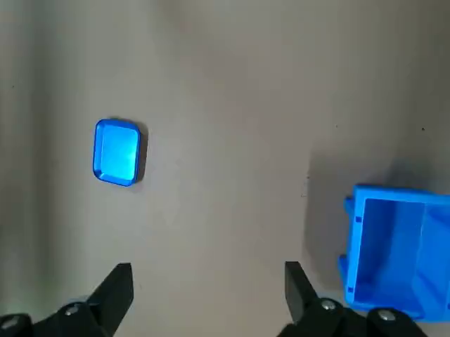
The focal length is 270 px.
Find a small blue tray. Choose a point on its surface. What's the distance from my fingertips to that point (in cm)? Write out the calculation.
Where the fingertips would meet: pixel (210, 265), depth ≈ 15.6 cm
Small blue tray: pixel (117, 137), depth ≈ 46.2 cm
Ahead = object depth - fingertip depth = 46.2 - 15.6 = 30.6 cm
Right of the fingertips ≈ -17.5 cm
Down from the fingertips ≈ -11.0 cm
Total distance = sqrt(ahead^2 + right^2 + down^2) = sqrt(30.6^2 + (-17.5)^2 + (-11.0)^2) = 36.9 cm
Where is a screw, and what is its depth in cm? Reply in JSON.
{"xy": [387, 315], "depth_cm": 8.9}
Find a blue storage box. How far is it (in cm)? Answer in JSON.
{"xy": [394, 267], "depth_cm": 37.6}
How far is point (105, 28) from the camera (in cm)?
44.9
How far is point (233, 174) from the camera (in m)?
0.424
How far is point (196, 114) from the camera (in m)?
0.427
